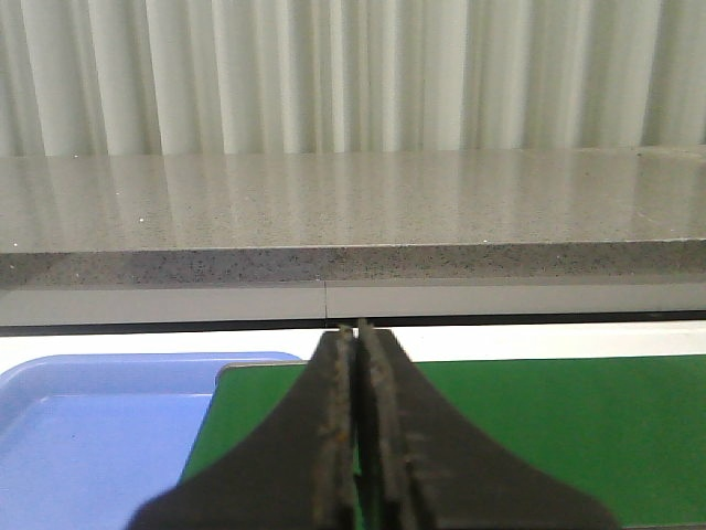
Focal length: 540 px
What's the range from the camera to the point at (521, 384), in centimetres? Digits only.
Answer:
36.3
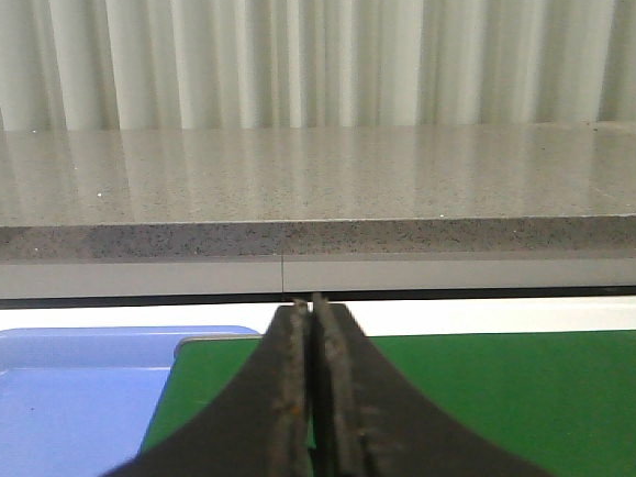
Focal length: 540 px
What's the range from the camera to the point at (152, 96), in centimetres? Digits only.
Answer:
108.6
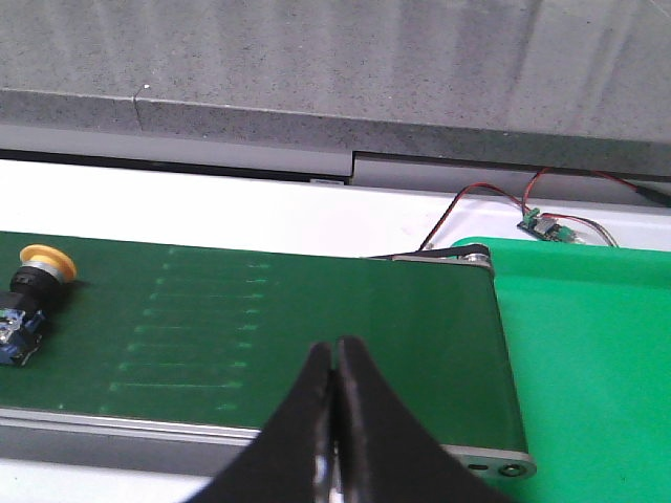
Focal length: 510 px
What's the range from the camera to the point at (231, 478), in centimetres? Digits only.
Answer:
6.5
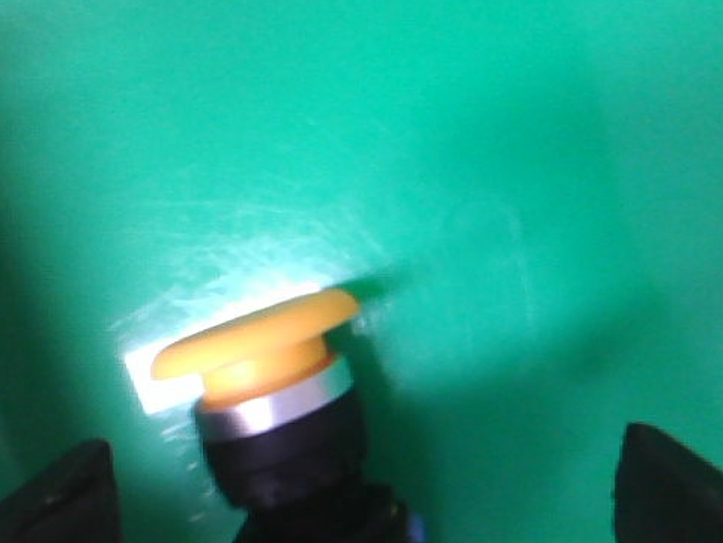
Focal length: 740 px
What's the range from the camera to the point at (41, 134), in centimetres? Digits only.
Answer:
16.1
